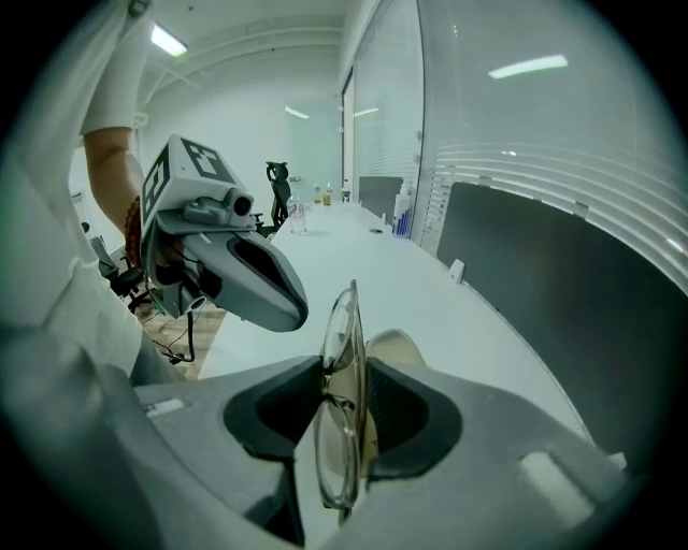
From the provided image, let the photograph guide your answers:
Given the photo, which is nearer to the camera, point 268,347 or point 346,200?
point 268,347

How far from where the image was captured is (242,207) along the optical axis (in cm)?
12.2

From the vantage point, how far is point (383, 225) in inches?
34.06

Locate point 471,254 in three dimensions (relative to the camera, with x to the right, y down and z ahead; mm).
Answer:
(327, -61, 362)

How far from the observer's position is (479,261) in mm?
337

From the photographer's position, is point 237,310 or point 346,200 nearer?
point 237,310

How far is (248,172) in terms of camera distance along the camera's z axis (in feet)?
6.59

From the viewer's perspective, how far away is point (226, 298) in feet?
0.29

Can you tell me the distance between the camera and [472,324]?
0.955 feet

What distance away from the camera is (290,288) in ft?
0.39

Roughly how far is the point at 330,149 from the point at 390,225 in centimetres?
202.9

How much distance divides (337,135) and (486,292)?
266.7 cm

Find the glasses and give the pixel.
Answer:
[345,414]

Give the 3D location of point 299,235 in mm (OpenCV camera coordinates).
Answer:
(-214, -188, 709)

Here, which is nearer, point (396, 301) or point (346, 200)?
point (396, 301)

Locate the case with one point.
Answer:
(400, 351)

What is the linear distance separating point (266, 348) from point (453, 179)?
637 millimetres

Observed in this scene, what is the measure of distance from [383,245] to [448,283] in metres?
0.29

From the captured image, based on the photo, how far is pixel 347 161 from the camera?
1.72m
